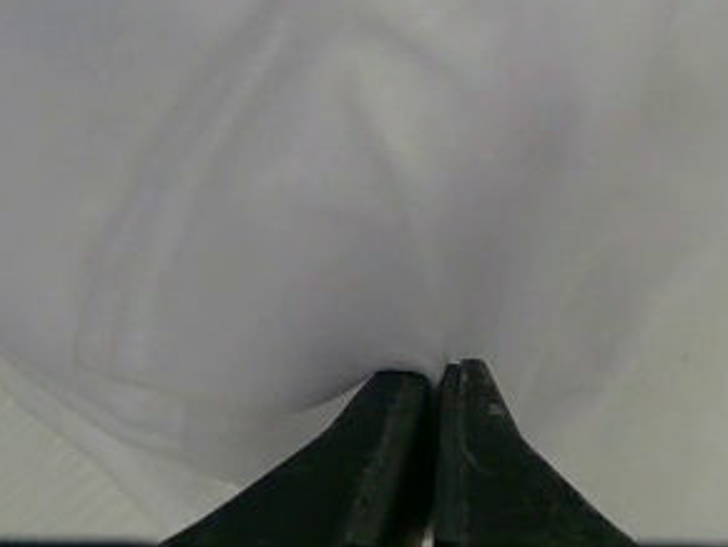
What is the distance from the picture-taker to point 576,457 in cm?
27.6

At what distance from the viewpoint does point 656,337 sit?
0.897 ft

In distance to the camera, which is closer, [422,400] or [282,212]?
[422,400]

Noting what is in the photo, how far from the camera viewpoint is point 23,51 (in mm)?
244

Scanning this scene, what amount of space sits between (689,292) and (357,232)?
101 millimetres

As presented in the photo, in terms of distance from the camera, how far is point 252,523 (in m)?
0.09

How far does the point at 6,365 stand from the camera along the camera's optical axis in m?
0.25

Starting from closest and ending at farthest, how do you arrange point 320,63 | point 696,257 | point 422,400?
point 422,400 → point 320,63 → point 696,257

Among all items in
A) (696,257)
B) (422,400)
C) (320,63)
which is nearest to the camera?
(422,400)

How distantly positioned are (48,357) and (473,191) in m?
0.11

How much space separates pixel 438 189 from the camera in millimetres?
239

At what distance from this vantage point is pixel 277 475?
9.9 cm

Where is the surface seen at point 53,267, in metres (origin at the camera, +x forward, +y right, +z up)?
(0.251, -0.076, 0.002)

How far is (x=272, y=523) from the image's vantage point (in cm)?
8.5

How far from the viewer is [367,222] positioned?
0.24 metres

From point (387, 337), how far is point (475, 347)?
0.081 ft

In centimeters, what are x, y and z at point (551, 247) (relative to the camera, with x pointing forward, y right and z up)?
(26.0, 5.0, 0.7)

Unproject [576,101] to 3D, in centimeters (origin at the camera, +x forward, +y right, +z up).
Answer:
(24.9, 5.5, 4.4)

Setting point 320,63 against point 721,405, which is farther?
point 721,405

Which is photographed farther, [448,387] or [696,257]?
[696,257]

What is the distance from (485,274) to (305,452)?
0.15m
